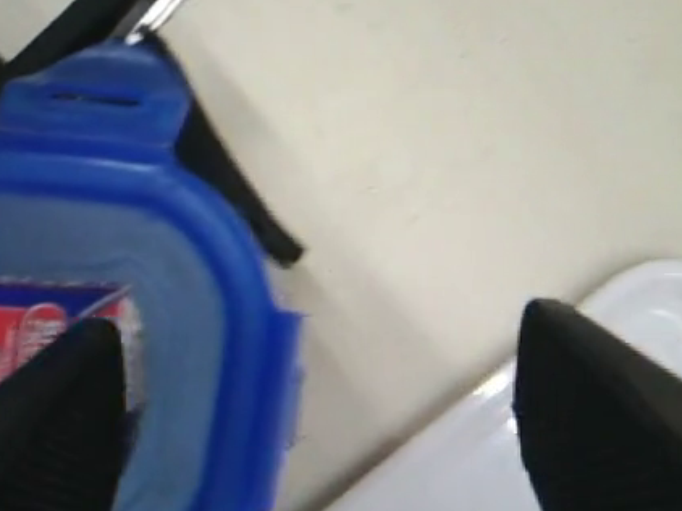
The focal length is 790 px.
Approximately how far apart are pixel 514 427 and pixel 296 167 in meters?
0.218

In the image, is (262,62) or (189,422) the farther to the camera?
(262,62)

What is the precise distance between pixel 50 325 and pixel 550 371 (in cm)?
8.5

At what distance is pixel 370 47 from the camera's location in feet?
1.060

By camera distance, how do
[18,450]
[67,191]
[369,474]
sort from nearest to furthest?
[18,450] → [67,191] → [369,474]

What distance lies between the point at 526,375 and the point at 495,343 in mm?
217

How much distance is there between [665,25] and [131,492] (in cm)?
28.1

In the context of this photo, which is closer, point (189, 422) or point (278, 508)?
point (189, 422)

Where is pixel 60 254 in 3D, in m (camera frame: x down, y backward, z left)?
(0.000, -0.140, 0.050)

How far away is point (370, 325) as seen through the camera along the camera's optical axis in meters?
0.322

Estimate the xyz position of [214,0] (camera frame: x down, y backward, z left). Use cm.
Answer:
(-10.6, -32.1, 5.3)

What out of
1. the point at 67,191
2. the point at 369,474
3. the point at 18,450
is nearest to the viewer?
the point at 18,450

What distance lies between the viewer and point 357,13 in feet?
1.060

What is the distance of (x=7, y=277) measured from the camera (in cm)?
14.0

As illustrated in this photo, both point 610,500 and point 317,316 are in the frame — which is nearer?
point 610,500

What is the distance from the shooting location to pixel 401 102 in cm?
32.3

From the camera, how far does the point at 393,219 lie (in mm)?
323

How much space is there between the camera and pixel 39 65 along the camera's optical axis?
188 mm

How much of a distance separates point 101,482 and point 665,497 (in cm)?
6.4

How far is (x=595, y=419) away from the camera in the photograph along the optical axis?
0.092 metres

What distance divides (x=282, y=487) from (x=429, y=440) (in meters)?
0.060

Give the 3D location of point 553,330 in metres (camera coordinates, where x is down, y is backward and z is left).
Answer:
(0.010, -0.108, -0.028)

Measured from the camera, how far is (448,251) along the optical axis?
12.73 inches
